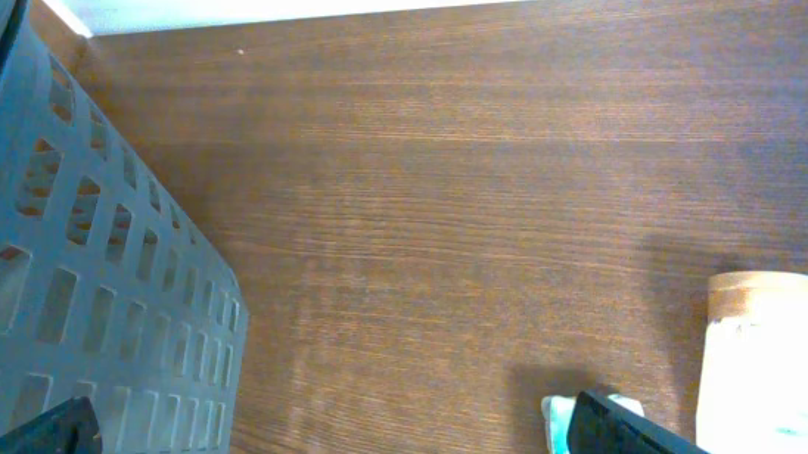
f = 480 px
The grey perforated basket located at (65, 297) within 60mm of the fingers' ends? Answer in JSON.
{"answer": false}
